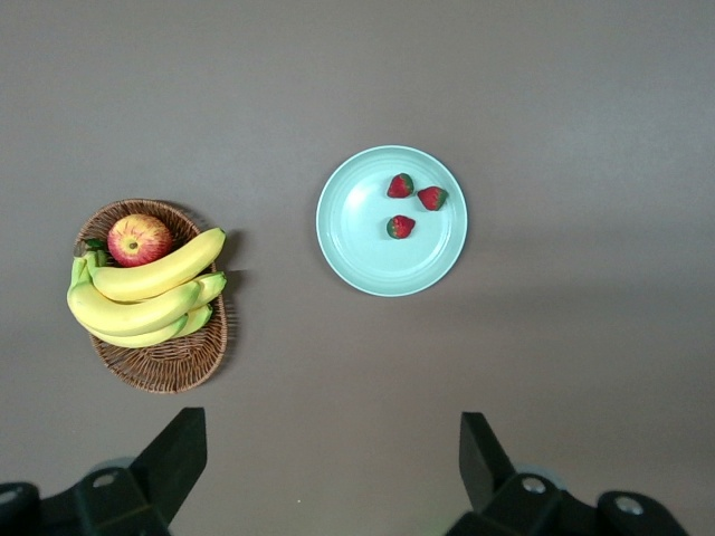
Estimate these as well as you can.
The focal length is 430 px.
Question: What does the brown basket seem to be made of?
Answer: Woven wicker

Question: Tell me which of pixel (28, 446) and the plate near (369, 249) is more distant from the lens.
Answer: The more distant is pixel (28, 446).

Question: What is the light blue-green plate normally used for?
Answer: It is normally used for serving or holding food.

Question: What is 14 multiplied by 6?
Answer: 14 multiplied by 6 is 84.

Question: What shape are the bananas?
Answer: Long and curved

